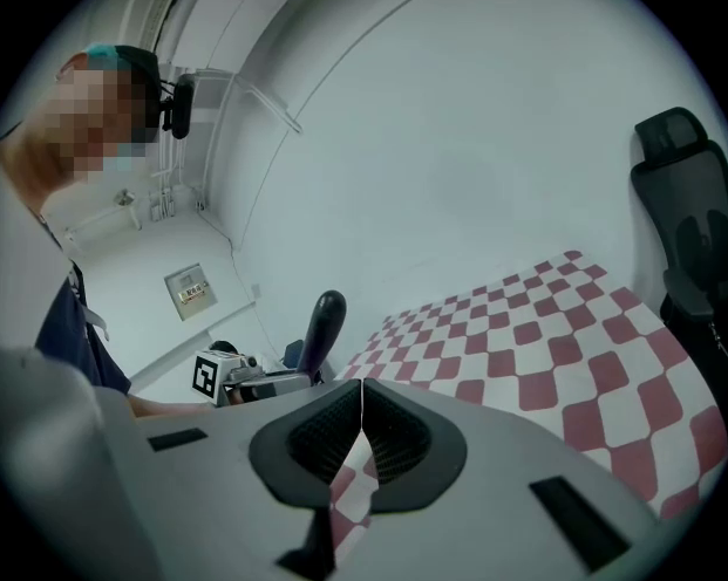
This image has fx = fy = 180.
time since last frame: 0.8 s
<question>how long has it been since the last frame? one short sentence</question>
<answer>it's been 0.8 s since the last frame.</answer>
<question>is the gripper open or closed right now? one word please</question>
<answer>closed</answer>
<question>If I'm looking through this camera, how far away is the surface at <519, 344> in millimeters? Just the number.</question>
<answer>336</answer>
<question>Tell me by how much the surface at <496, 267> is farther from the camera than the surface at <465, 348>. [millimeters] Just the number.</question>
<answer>200</answer>
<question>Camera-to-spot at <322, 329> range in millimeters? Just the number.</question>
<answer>220</answer>
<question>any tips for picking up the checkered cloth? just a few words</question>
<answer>pinch an edge, lift gently</answer>
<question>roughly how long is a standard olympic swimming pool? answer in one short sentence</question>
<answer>an olympic pool is 50 meters long.</answer>
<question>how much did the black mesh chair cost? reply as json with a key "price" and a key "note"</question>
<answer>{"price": null, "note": "can't tell the price from a photo"}</answer>
